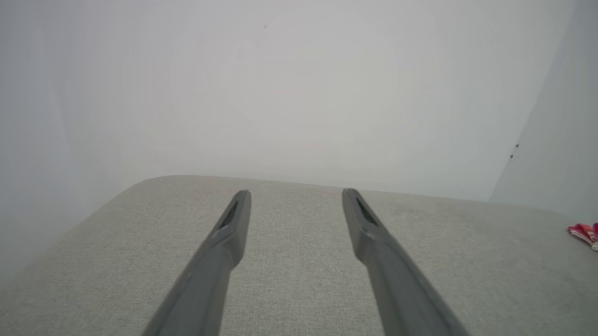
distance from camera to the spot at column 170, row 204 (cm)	41
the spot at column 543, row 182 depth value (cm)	83
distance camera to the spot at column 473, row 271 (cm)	31
